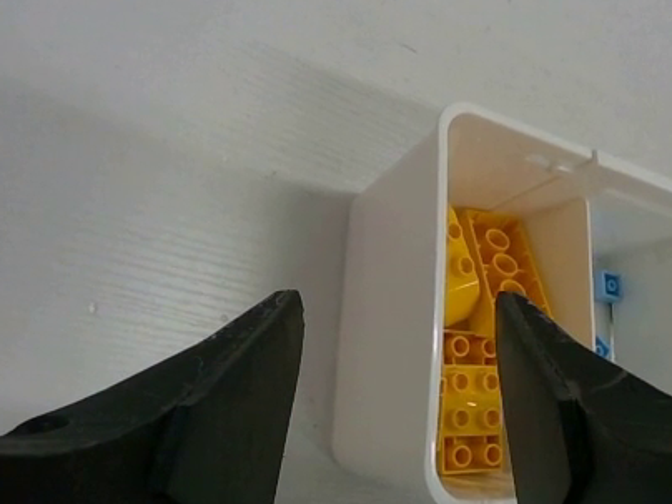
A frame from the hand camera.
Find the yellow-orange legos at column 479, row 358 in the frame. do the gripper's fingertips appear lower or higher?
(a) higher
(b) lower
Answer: a
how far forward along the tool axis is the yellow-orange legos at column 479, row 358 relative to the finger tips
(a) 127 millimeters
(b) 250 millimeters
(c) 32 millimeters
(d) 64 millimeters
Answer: d
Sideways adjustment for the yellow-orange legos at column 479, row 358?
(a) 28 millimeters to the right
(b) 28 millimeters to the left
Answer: a
